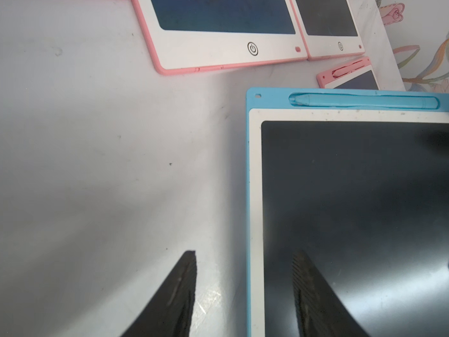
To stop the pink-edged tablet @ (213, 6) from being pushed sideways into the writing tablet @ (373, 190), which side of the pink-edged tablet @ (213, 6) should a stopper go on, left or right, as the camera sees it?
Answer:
Right
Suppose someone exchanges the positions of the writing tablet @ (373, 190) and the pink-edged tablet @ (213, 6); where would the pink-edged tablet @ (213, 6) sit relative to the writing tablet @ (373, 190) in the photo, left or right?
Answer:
Right
